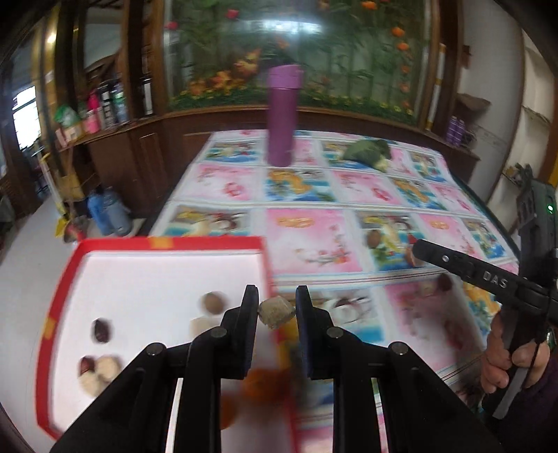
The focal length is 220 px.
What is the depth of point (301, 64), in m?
1.001
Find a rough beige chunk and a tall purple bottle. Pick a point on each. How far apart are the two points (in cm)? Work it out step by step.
Rough beige chunk: pixel (275, 312), depth ≈ 11.6 cm
Tall purple bottle: pixel (282, 115), depth ≈ 37.8 cm
Offset across the image ≈ 28.1 cm
Depth offset = 37.8 - 11.6 = 26.2 cm
Distance = √(offset across the image² + depth offset²) = √(28.1² + 26.2²) = 38.4 cm
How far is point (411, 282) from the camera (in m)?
0.242
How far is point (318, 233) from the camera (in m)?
0.304
